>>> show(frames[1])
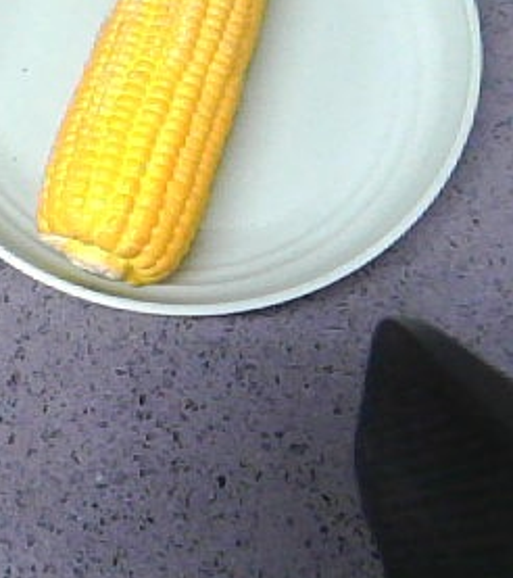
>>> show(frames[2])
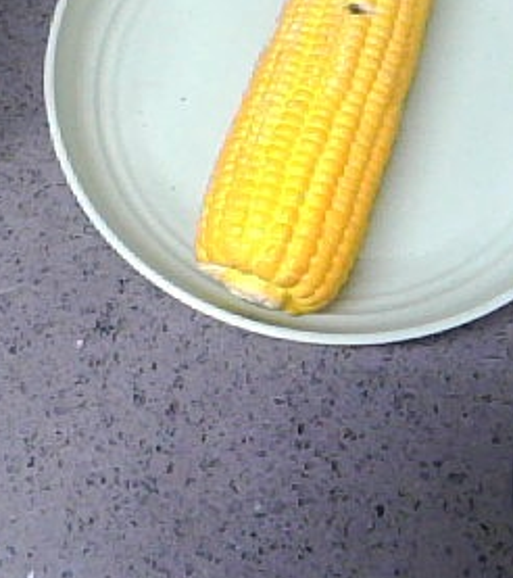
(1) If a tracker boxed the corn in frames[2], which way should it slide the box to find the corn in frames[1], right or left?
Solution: left
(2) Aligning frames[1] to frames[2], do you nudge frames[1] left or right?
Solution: right
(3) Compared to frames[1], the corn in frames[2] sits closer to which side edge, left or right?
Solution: right
